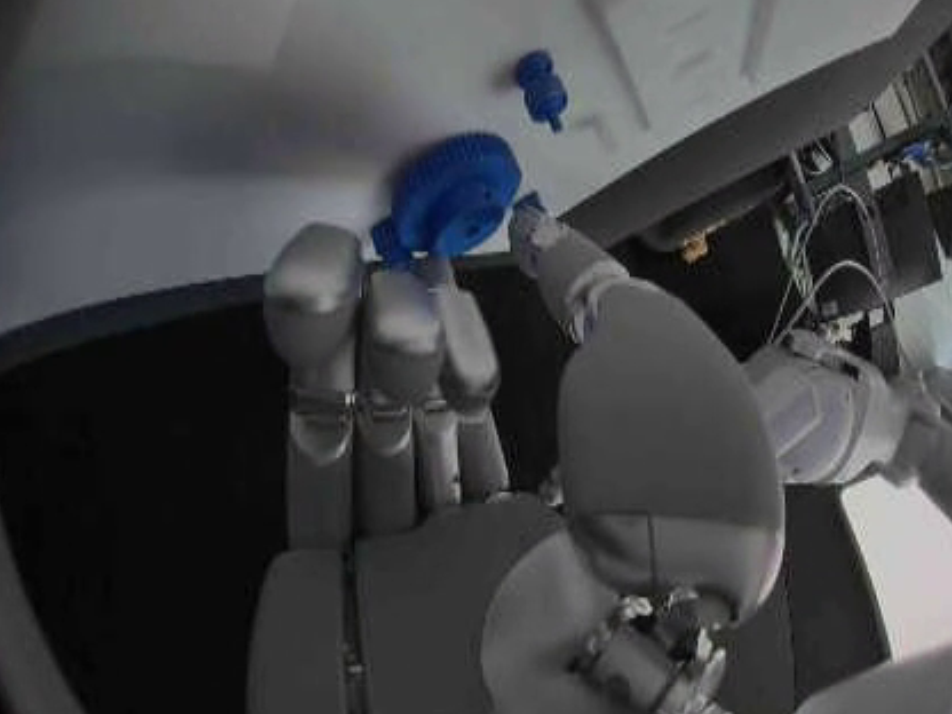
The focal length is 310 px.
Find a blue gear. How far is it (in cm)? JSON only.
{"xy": [461, 193], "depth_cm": 11.9}
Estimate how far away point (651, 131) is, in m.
0.166
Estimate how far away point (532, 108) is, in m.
0.091
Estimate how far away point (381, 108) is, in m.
0.081
